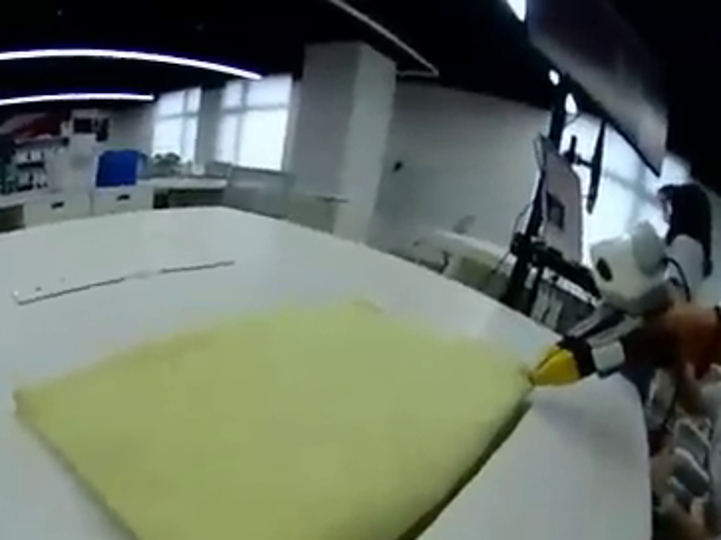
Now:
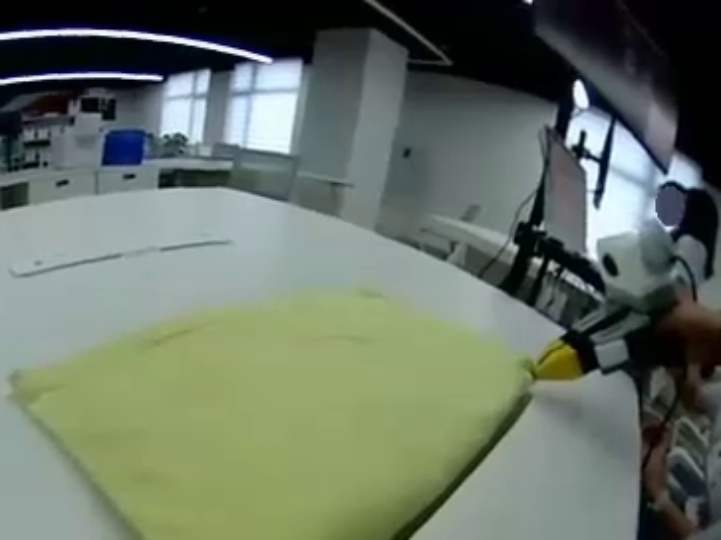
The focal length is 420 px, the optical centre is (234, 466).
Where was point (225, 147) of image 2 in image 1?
[218, 166]
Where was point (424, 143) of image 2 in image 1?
[415, 156]
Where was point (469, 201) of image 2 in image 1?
[463, 212]
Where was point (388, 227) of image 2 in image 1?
[382, 241]
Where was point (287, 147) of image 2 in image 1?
[279, 164]
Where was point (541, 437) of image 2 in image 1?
[542, 442]
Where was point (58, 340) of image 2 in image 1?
[60, 364]
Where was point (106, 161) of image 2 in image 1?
[100, 182]
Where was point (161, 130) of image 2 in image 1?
[154, 149]
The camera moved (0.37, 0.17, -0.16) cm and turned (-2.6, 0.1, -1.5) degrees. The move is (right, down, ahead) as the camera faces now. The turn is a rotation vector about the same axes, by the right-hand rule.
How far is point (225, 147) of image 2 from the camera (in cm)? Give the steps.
Same point in image 1: (218, 166)
Lens distortion: too large to triangulate
Estimated depth ≈ 432.4 cm
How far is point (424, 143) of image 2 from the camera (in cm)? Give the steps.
Same point in image 1: (415, 156)
Lens distortion: too large to triangulate
Estimated depth ≈ 352.3 cm
